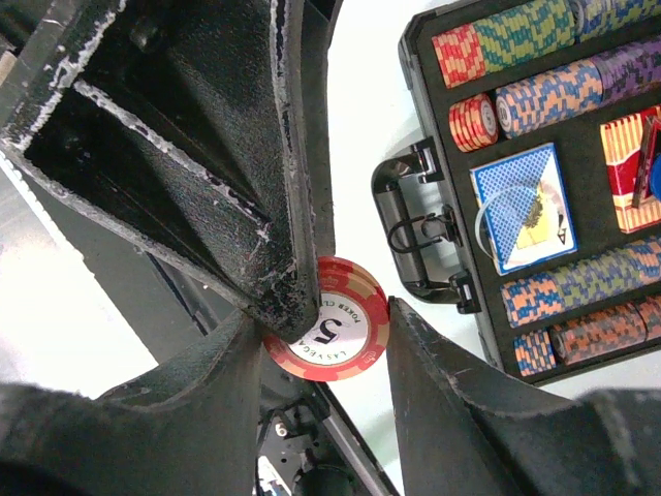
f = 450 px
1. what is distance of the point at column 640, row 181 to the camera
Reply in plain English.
Seen from the camera, the point at column 640, row 181 lies at a depth of 34.5 centimetres.
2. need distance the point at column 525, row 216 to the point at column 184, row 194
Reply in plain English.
Going straight from the point at column 525, row 216 to the point at column 184, row 194 covers 30.8 centimetres.
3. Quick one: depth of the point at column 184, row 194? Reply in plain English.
The point at column 184, row 194 is at a depth of 10.7 centimetres.
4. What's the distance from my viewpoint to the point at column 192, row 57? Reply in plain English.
The depth of the point at column 192, row 57 is 9.7 centimetres.
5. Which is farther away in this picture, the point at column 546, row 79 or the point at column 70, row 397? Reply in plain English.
Of the point at column 546, row 79 and the point at column 70, row 397, the one sitting further away is the point at column 546, row 79.
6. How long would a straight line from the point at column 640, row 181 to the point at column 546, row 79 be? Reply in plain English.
Straight-line distance, the point at column 640, row 181 to the point at column 546, row 79: 11.1 centimetres.
